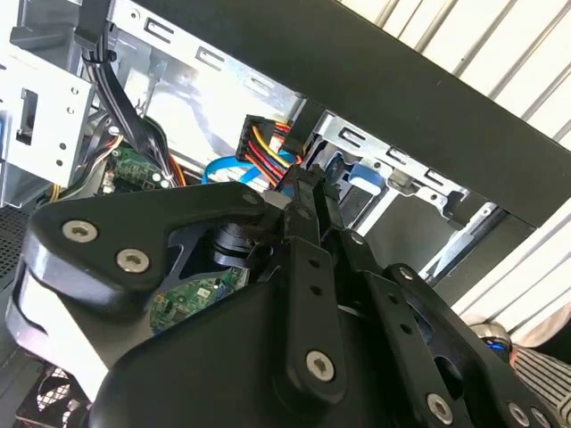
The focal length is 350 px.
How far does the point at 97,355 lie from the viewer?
0.063 metres

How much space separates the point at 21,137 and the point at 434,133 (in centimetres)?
19.5

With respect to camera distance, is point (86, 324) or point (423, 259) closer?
point (86, 324)

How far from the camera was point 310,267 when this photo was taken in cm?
9.2

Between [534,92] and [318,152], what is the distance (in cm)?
24.2

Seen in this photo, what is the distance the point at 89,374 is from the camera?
0.066m

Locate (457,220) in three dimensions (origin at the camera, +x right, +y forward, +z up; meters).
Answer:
(0.087, 0.177, -0.005)

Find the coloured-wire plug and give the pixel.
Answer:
[267, 147]

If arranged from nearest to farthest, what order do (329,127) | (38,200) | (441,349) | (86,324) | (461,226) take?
(86,324) → (441,349) → (329,127) → (461,226) → (38,200)

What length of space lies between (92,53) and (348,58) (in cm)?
12.9

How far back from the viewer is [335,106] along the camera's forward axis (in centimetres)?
14.7

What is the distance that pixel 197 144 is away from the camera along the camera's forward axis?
1.123 feet

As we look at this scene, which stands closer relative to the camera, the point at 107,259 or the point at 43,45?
the point at 107,259

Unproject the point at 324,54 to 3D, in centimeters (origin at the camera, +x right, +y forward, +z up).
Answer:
(1.6, 13.7, 6.1)

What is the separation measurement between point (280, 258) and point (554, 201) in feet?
0.470

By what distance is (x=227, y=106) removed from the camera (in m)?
0.323

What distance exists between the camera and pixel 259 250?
114 millimetres

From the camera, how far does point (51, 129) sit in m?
0.169
